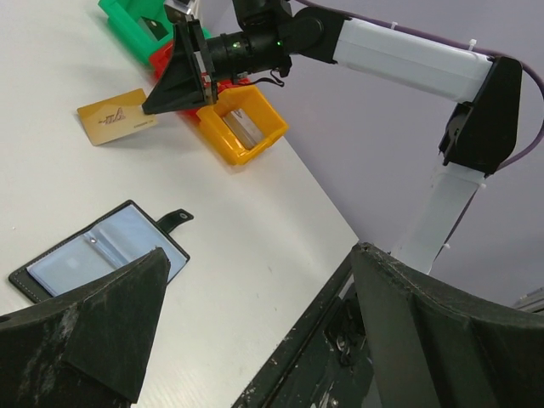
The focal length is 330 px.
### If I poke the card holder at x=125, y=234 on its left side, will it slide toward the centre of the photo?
yes

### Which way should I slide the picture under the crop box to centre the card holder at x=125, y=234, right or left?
right

